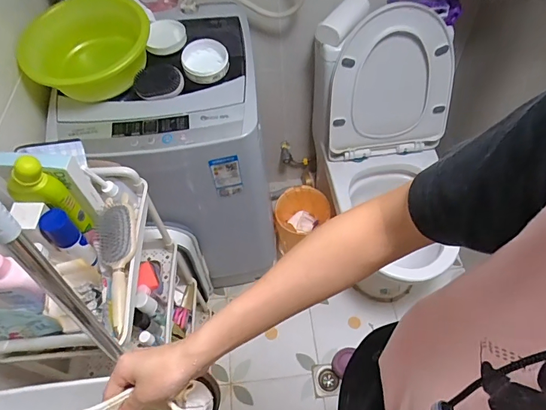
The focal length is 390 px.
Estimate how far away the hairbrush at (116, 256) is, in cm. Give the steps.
Opposite edges: (117, 203), (117, 336)
True size across the view: about 22.6 cm
Size in the image = 336 - 203 = 133 px
Depth = focal length * true size / size in the image = 390 * 22.6 / 133 = 66.3 cm
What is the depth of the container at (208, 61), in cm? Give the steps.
Opposite edges: (181, 62), (229, 62)
True size across the view: about 10.8 cm
Size in the image = 229 - 181 = 48 px
Depth = focal length * true size / size in the image = 390 * 10.8 / 48 = 87.8 cm
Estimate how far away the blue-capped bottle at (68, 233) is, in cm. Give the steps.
Opposite edges: (47, 211), (92, 266)
True size across the view: about 11.5 cm
Size in the image = sqrt((92 - 47)^2 + (266 - 211)^2) = 71 px
Depth = focal length * true size / size in the image = 390 * 11.5 / 71 = 63.2 cm
